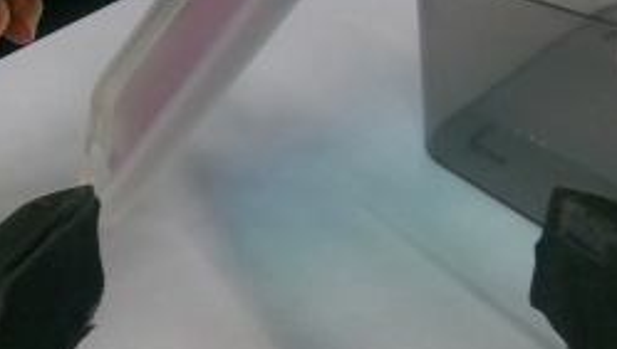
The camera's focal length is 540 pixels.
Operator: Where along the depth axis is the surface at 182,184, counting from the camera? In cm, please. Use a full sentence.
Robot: The z-distance from the camera to the surface at 182,184 is 28.4cm.
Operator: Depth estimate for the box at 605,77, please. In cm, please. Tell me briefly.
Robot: The box at 605,77 is at a depth of 16.3cm.
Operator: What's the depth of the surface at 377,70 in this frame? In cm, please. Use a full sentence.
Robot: The range from the camera to the surface at 377,70 is 32.2cm.
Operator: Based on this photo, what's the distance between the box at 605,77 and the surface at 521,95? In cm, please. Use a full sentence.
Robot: Taking depth into account, the box at 605,77 and the surface at 521,95 are 3.2cm apart.
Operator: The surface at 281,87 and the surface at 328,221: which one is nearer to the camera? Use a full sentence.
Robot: Depth-wise, of the surface at 281,87 and the surface at 328,221, the nearer is the surface at 328,221.
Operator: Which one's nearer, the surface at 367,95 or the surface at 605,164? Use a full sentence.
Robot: Of the surface at 367,95 and the surface at 605,164, nearest the camera position is the surface at 605,164.
